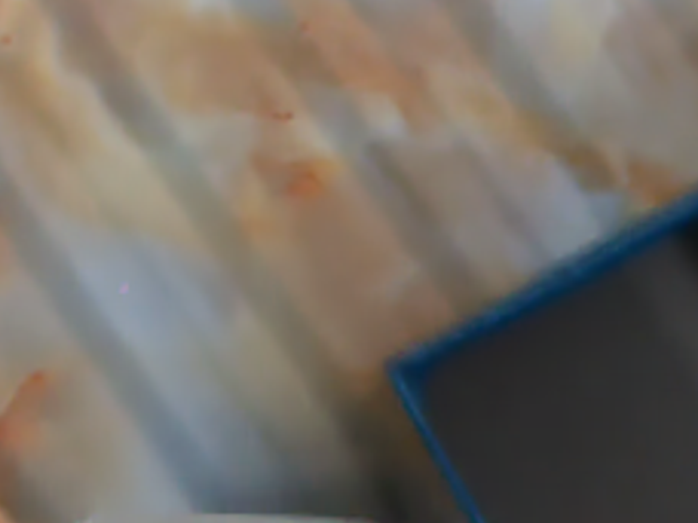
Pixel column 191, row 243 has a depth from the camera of 33.8 cm.
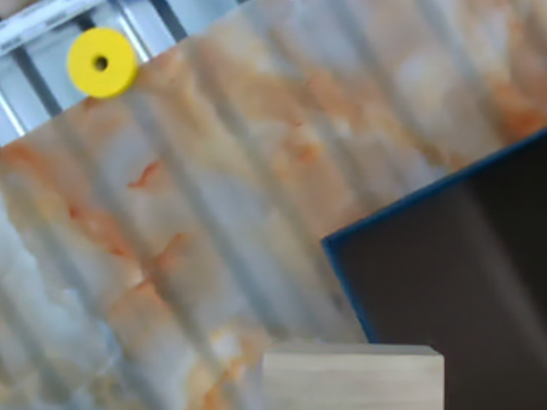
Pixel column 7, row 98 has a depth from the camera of 44.5 cm.
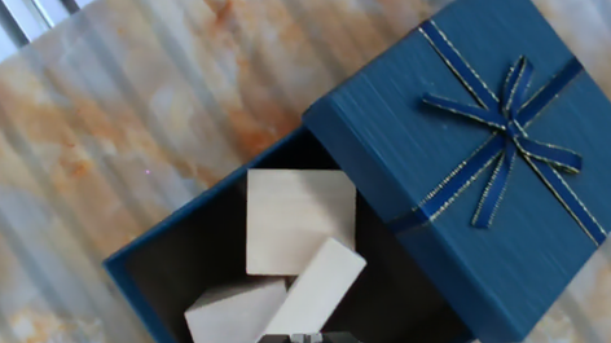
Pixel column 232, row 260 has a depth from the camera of 38.1 cm.
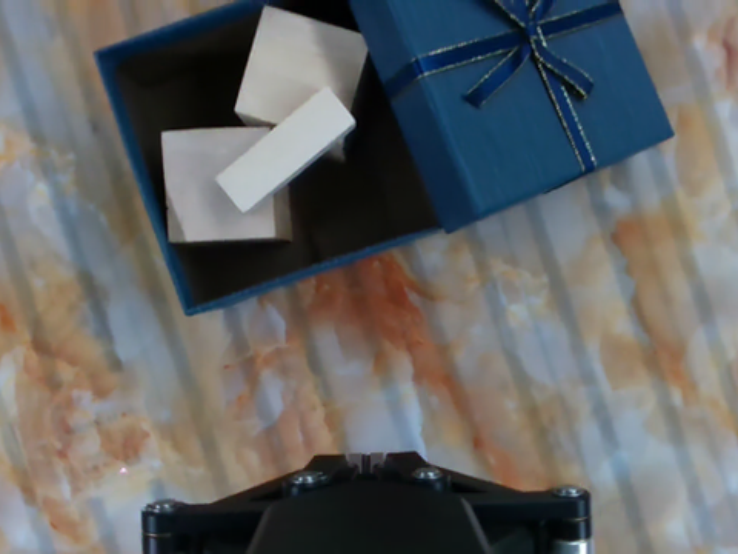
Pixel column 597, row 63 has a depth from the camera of 38.3 cm.
